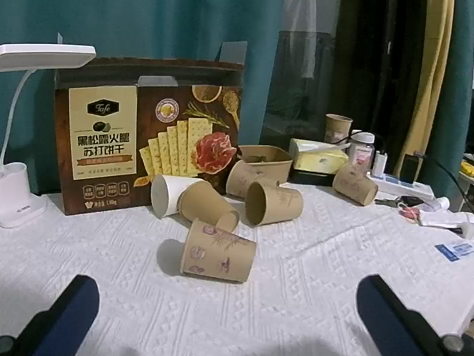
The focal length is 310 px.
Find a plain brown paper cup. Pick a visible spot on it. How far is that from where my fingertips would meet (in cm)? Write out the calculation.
Where the fingertips would meet: at (225, 269), depth ≈ 13.1 cm
Plain brown paper cup: at (269, 205), depth ≈ 48.4 cm
Ahead = object depth − fingertip depth = 48.4 − 13.1 = 35.3 cm
Right of the fingertips ≈ 7.0 cm
Down from the fingertips ≈ -0.8 cm
Straight-line distance = √(ahead² + right² + down²) = √(35.3² + 7.0² + (-0.8)²) = 36.0 cm
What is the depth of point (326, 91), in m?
1.37
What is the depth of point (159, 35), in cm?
55.7
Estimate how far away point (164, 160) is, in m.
0.53
